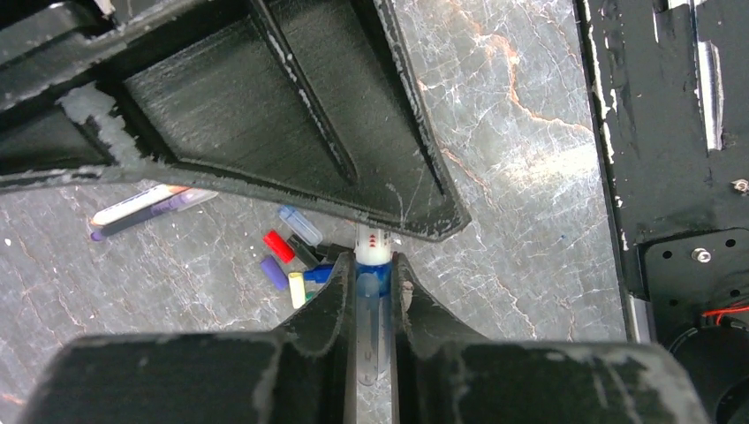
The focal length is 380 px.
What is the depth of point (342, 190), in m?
0.100
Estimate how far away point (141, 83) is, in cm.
8.0
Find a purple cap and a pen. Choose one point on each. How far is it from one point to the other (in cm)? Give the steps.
Purple cap: at (268, 265), depth ≈ 33.3 cm
Pen: at (191, 198), depth ≈ 33.0 cm
Offset across the image ≈ 8.9 cm
Depth offset = 33.3 - 33.0 = 0.3 cm
Distance = √(offset across the image² + depth offset²) = √(8.9² + 0.3²) = 8.9 cm
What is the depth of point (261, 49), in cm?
8.3
